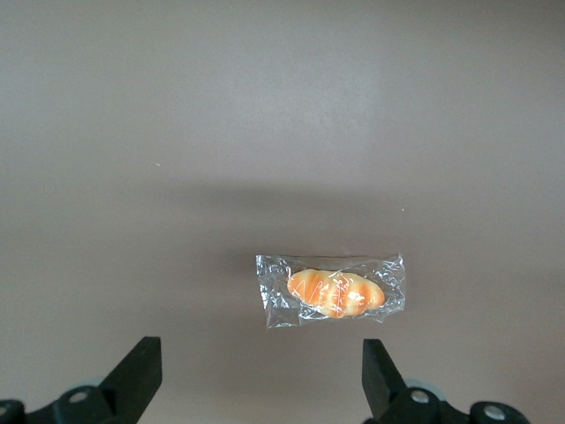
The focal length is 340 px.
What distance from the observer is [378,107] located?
43.3 cm

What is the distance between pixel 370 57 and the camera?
0.420 meters

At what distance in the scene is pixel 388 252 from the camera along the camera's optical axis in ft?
1.548

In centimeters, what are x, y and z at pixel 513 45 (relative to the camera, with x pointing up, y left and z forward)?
(20.9, -27.9, 41.6)

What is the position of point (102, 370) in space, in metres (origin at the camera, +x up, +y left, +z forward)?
(-0.232, 0.275, 0.513)

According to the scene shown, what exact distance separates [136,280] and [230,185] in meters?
0.193

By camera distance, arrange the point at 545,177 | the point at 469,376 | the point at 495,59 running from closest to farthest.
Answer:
the point at 495,59 < the point at 545,177 < the point at 469,376

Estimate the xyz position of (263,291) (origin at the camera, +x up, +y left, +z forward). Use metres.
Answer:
(-0.103, 0.030, 0.474)

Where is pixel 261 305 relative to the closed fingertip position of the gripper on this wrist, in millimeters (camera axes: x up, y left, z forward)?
(-73, 21, 323)

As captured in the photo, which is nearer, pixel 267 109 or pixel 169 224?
pixel 267 109

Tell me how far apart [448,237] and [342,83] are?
0.250m

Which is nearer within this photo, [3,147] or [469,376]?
[3,147]

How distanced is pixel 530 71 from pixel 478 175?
0.451ft

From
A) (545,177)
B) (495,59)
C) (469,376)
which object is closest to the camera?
(495,59)

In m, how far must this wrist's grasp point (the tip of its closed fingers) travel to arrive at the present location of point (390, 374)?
0.068

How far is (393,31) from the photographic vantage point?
1.357ft

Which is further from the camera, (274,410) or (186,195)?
(274,410)

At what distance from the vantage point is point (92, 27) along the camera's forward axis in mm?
415

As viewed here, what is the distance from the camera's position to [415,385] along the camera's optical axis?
0.516 m

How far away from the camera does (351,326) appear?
1.621ft

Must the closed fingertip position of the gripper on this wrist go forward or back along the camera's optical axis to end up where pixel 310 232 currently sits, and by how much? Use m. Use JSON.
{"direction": "forward", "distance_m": 0.303}

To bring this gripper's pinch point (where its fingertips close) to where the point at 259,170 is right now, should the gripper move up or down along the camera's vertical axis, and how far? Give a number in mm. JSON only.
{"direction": "up", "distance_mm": 113}

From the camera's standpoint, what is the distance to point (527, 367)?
50.8cm

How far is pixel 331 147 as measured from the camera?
1.455ft

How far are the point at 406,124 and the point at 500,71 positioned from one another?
0.425 ft

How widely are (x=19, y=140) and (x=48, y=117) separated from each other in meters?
0.050

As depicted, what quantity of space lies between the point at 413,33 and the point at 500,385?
1.701 feet
